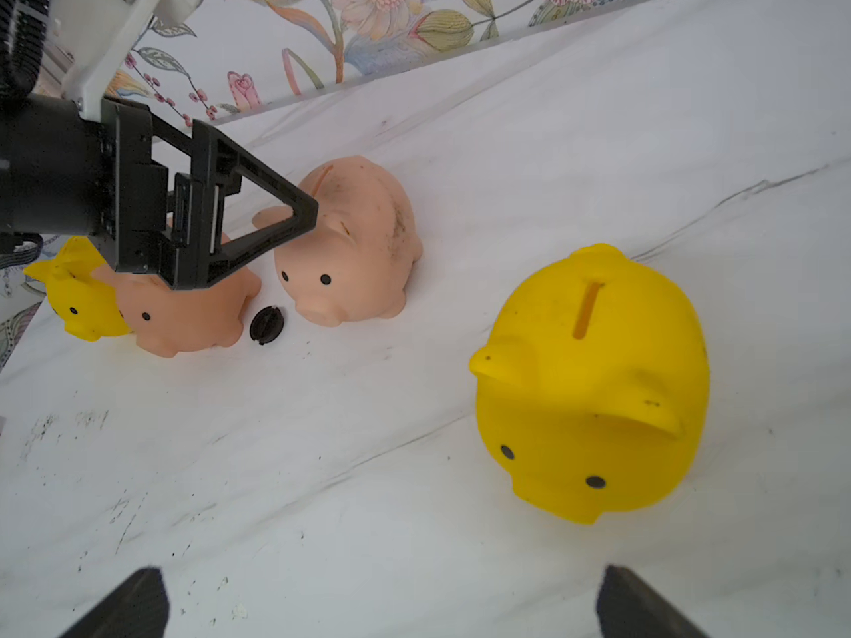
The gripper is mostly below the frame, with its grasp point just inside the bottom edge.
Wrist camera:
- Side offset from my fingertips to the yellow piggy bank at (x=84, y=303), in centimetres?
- 28.3 centimetres left
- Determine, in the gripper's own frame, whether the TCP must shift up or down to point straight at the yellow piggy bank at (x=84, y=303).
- down
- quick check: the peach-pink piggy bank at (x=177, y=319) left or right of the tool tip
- left
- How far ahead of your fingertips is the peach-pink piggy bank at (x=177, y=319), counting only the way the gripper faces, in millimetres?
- 266 millimetres
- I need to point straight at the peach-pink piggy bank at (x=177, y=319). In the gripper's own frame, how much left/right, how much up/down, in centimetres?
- 16.4 centimetres left and 5.7 centimetres down
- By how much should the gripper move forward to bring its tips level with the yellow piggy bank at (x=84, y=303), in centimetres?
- 33.2 centimetres
